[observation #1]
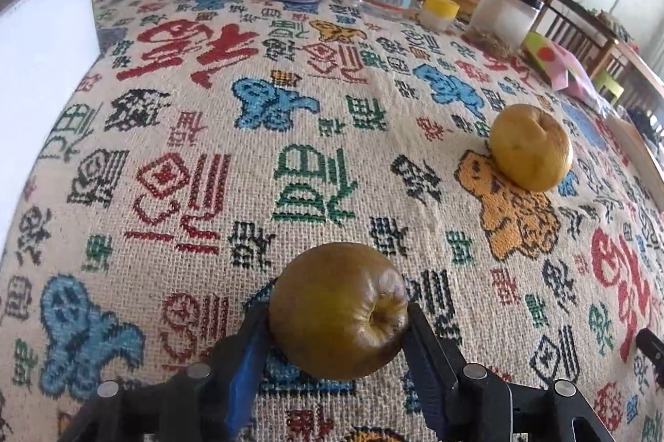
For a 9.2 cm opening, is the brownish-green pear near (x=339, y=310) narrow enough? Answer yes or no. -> yes
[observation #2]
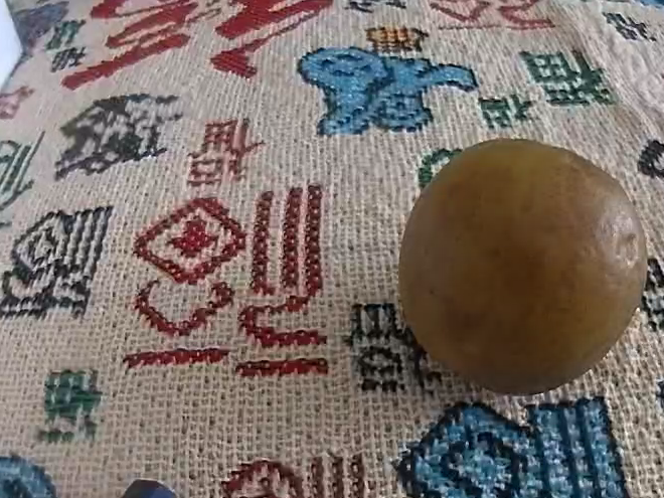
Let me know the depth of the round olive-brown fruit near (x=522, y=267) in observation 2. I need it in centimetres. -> The camera is 10.2 cm from the round olive-brown fruit near (x=522, y=267) in observation 2.
